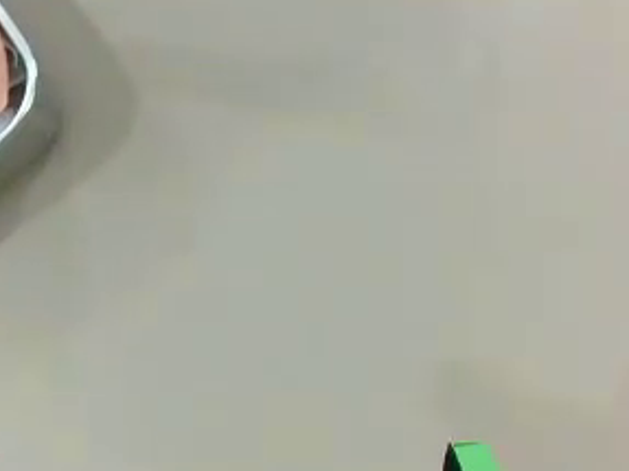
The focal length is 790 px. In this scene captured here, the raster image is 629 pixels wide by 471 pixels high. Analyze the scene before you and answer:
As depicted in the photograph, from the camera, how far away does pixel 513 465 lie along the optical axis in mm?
337

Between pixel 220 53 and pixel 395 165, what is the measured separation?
98 mm

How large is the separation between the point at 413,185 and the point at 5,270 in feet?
0.637

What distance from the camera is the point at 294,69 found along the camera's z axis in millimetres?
368

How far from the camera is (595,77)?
14.29 inches

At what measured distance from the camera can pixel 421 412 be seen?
342 mm

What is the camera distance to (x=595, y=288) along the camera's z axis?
1.142 feet

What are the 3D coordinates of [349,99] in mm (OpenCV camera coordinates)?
(17, -63, 365)

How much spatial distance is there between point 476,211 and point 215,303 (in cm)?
12.4

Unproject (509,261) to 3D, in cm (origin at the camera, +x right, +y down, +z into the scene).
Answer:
(8.8, 1.1, 35.1)

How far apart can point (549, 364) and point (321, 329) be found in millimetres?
104

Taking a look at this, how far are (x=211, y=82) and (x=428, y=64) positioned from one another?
0.102 m

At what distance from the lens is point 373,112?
0.364m

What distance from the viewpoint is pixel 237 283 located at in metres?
0.353

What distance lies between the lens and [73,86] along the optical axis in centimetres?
37.1

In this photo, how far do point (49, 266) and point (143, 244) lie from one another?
0.047 meters

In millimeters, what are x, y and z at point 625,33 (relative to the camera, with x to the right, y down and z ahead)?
(155, -99, 366)

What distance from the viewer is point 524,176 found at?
0.357m
